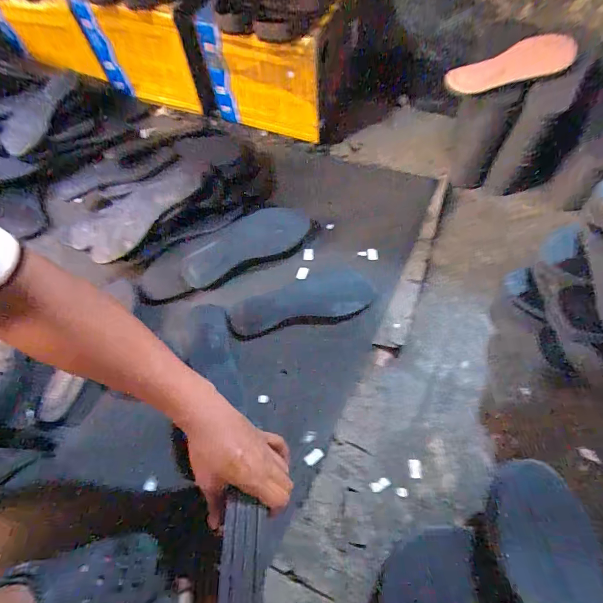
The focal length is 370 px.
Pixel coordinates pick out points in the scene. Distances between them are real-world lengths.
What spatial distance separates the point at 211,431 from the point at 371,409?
26.2 centimetres

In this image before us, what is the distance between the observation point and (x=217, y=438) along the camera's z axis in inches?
15.84

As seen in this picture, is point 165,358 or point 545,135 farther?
point 545,135

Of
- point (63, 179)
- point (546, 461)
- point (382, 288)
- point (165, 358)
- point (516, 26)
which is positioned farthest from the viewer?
point (63, 179)

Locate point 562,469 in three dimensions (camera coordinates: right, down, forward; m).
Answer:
(0.359, 0.231, 0.507)

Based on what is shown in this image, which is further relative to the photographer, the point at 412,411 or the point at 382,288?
the point at 382,288

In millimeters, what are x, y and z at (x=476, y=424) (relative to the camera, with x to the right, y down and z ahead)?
(259, 182, 545)

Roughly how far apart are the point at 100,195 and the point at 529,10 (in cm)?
90.6

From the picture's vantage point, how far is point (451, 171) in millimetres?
767

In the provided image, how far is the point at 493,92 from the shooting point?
63.4cm

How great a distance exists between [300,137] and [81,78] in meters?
0.564

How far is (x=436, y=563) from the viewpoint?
0.453 m

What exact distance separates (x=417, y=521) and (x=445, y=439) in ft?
0.385

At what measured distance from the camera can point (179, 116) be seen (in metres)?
0.938

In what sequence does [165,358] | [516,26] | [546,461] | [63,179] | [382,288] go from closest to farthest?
[165,358] → [546,461] → [382,288] → [516,26] → [63,179]

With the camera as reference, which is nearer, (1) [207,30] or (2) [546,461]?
(2) [546,461]

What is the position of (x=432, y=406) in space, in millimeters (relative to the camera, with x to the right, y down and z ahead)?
(200, 160, 563)

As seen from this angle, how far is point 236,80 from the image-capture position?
2.703 ft

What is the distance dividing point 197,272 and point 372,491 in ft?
1.509

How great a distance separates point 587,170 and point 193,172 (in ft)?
2.395

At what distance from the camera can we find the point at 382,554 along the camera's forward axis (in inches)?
18.36

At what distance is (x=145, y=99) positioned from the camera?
0.985 meters

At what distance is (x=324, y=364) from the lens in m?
0.601
